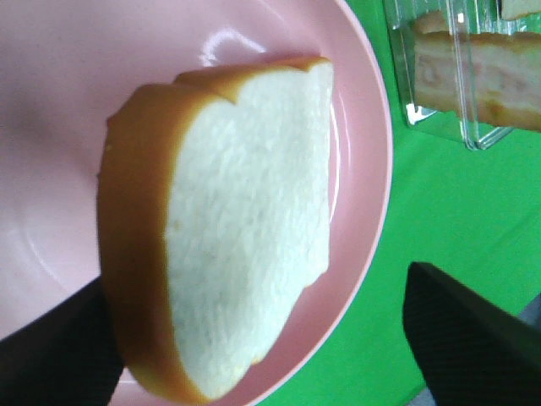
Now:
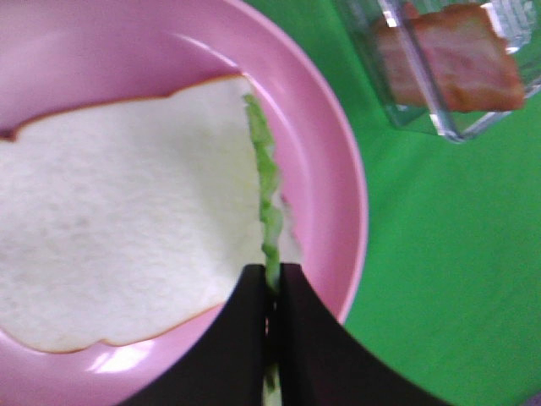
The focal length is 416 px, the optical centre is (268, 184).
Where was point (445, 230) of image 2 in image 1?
[426, 222]
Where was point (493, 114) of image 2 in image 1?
[502, 129]
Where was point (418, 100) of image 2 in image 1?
[446, 106]
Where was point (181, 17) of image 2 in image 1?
out of view
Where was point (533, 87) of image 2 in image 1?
hidden
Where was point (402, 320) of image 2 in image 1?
[382, 300]
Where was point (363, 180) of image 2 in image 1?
[395, 174]
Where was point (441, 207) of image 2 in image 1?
[426, 202]
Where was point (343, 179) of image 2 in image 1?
[377, 171]
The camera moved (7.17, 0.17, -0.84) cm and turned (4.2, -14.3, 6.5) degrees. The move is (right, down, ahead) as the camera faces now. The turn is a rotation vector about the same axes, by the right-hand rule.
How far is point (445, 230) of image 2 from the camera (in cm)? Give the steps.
Match in image 1: (426, 222)
Lens distortion: small
Corrected for the turn = (426, 222) rotated by (-4.2, 14.3, -6.5) degrees = (568, 233)
Parallax in x = 568 - 445 = 123 px
Pixels from centre = 568 - 268 = 300 px
Depth = (focal length * move right - pixels from centre * move ahead) / parallax = (416 * 7.17 - 300 * (-0.84)) / 123 = (2982.72 - (-252)) / 123 = 3234.72 / 123 = 26.3 cm
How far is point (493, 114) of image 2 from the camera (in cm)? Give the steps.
Match in image 1: (502, 129)
Lens distortion: small
Corrected for the turn = (502, 129) rotated by (-4.2, 14.3, -6.5) degrees = (653, 114)
Parallax in x = 653 - 493 = 160 px
Pixels from centre = 653 - 268 = 385 px
Depth = (focal length * move right - pixels from centre * move ahead) / parallax = (416 * 7.17 - 385 * (-0.84)) / 160 = (2982.72 - (-323.4)) / 160 = 3306.12 / 160 = 20.7 cm
